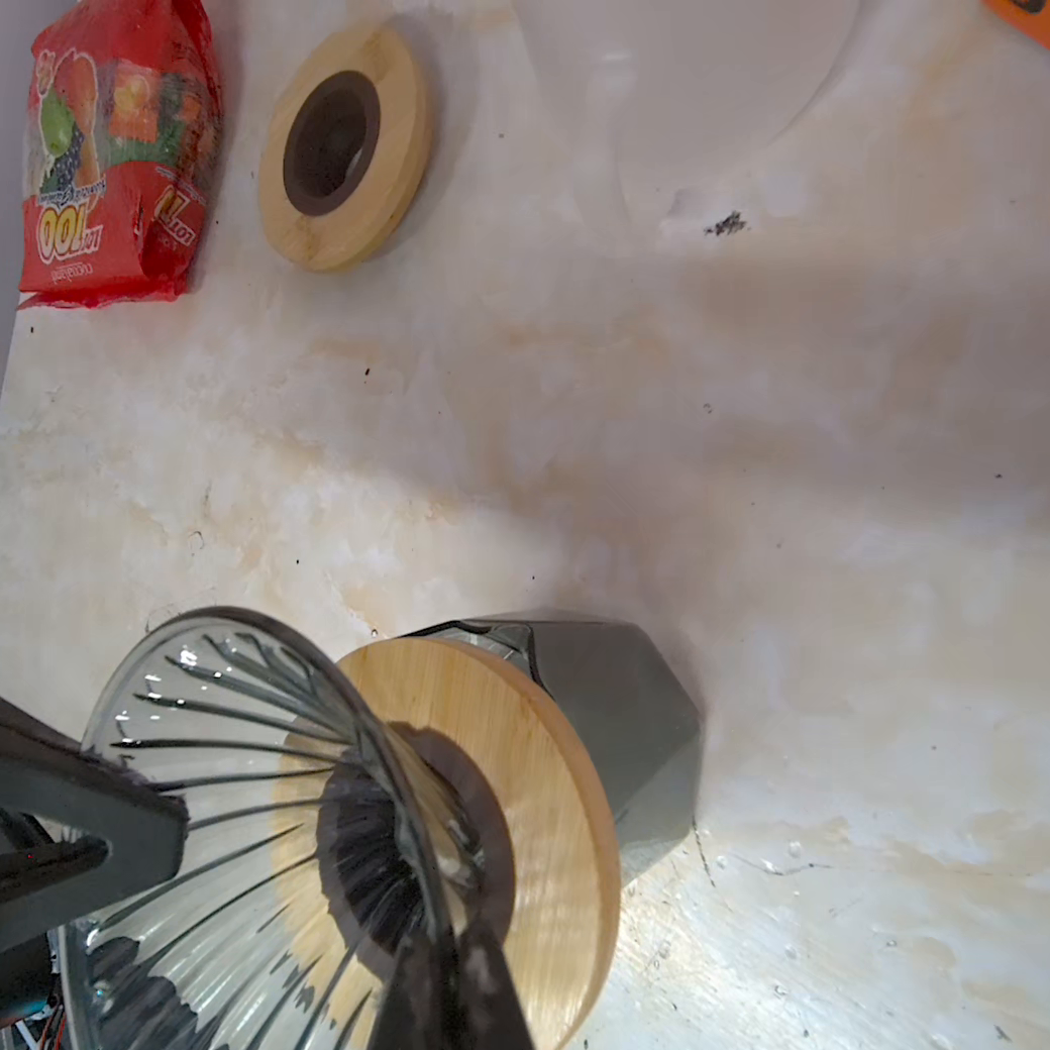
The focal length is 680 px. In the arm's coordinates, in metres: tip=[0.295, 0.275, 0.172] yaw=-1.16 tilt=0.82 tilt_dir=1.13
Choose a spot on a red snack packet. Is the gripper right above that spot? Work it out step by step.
Red snack packet: at (123, 132)
Spot straight below the gripper: (582, 874)
Gap right in the picture: about -0.287 m
Gap up in the picture: about 0.312 m
Picture right, in the arm's axes = (cos(yaw), sin(yaw)) = (cos(-1.16), sin(-1.16)) = (0.399, -0.917)
Picture up, in the arm's axes = (-sin(yaw), cos(yaw)) = (0.917, 0.399)
Move = gap right * picture right + gap up * picture up = -0.287 * (0.399, -0.917) + 0.312 * (0.917, 0.399) = (0.172, 0.388) m
Target = tip + move = (0.295, 0.275) + (0.172, 0.388) = (0.467, 0.663) m
Length of the move = sqrt(0.172^2 + 0.388^2) = 0.424 m
Lined up (within 0.02 m)? 0.424 >= 0.02, so no
